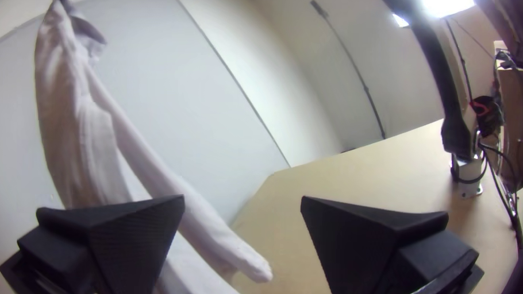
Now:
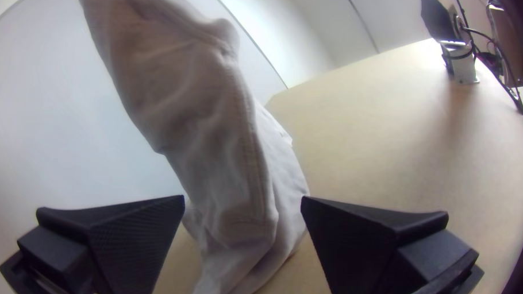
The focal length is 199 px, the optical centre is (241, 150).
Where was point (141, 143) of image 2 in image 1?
hidden
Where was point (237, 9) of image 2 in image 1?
[240, 71]
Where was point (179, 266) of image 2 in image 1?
out of view
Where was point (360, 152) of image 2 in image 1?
hidden
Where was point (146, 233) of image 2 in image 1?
on the gripper
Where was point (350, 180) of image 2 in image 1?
out of view
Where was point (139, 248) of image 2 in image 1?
on the gripper
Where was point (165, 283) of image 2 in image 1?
out of view
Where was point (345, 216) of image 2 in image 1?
on the gripper
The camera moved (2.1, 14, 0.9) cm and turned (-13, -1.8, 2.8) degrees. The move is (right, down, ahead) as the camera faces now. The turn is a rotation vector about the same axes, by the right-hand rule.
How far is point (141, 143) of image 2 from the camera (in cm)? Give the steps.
Same point in image 1: hidden, so can't triangulate
Depth by eye ≈ 58.5 cm
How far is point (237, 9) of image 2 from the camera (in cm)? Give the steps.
Same point in image 1: (240, 71)
Lens distortion: too large to triangulate
Depth by eye ≈ 96.8 cm
